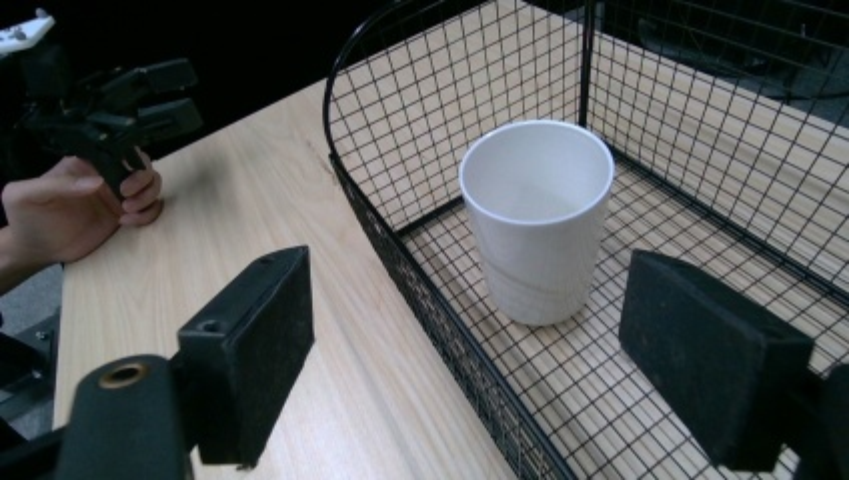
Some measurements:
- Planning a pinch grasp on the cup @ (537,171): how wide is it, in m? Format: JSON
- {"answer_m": 0.064}
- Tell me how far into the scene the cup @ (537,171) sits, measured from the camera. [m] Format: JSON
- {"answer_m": 0.253}
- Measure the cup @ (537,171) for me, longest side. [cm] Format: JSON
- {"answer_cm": 11.4}
